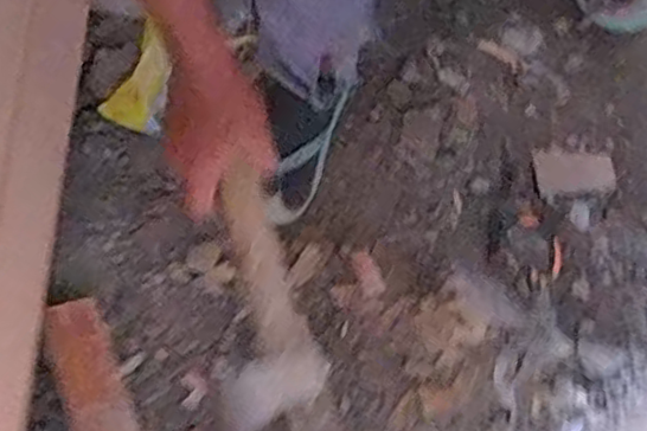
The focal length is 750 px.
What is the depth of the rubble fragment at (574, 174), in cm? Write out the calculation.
Edges: (534, 176), (614, 167)
Physical span ≈ 11.1 cm
Span in pixels = √((614 − 534)² + (176 − 167)²) = 81 px
Distance = focal length × physical span / span in pixels = 750 × 11.1 / 81 = 102.8 cm
